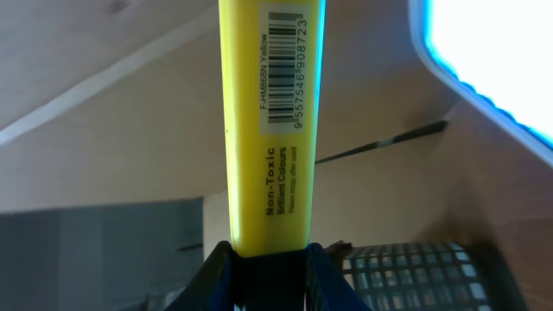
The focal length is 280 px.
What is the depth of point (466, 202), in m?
0.53
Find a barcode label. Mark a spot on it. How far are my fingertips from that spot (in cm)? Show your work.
Where the fingertips would meet: at (273, 257), depth ≈ 9.5 cm
Barcode label: at (282, 17), depth ≈ 6.8 cm
Forward = object depth - fingertip depth = 6.8 - 9.5 = -2.7 cm
Right of the fingertips ≈ 0.2 cm
Down from the fingertips ≈ -6.8 cm
Straight-line distance = √(forward² + right² + down²) = √((-2.7)² + 0.2² + (-6.8)²) = 7.3 cm
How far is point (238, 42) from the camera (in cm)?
6.8
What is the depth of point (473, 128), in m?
0.38
